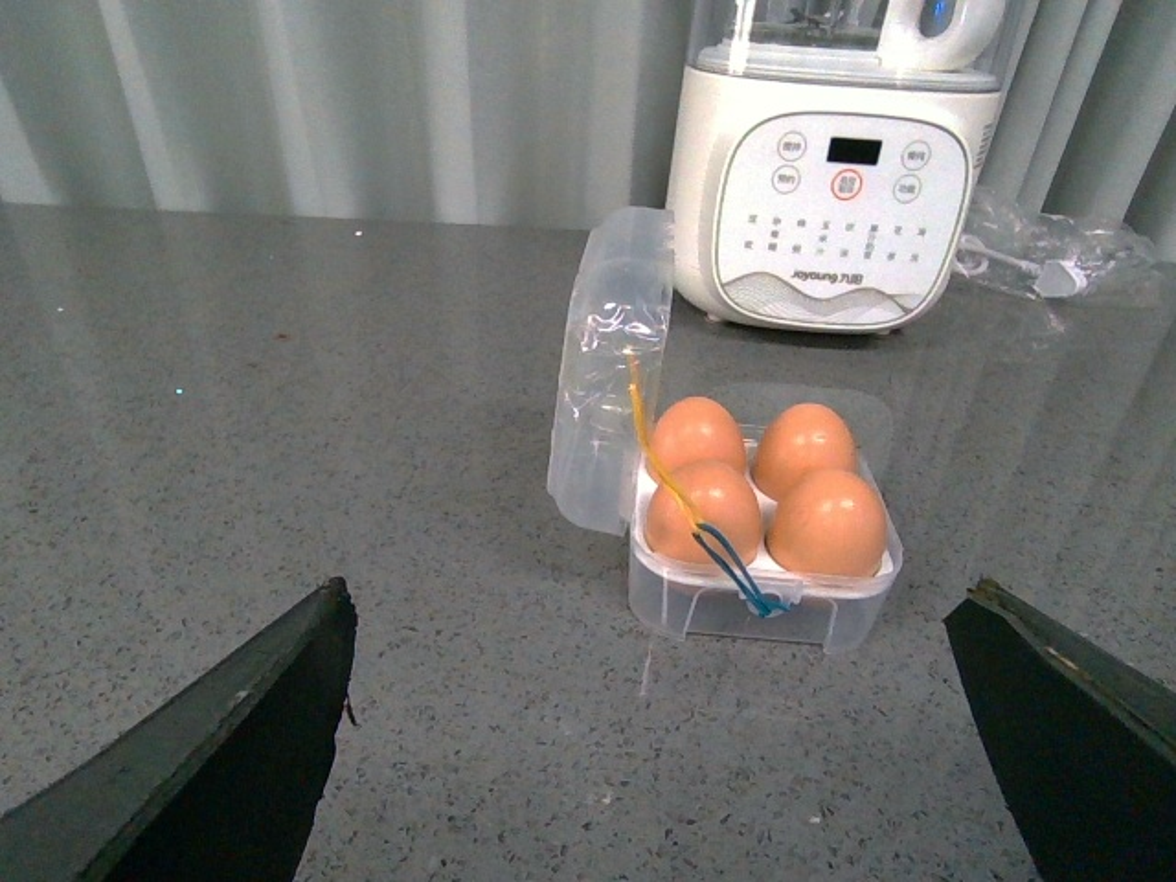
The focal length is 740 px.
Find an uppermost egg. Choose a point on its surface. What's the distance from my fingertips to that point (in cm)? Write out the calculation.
Where the fingertips would meet: at (651, 606), depth ~ 10.2 cm
Uppermost egg: at (805, 440), depth ~ 28.9 cm
Ahead = object depth - fingertip depth = 28.9 - 10.2 = 18.7 cm
Right of the fingertips ~ 7.7 cm
Down from the fingertips ~ -2.6 cm
Total distance = sqrt(ahead**2 + right**2 + down**2) = sqrt(18.7**2 + 7.7**2 + (-2.6)**2) = 20.4 cm
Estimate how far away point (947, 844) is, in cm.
21.1
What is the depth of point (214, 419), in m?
0.40
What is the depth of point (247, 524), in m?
0.32
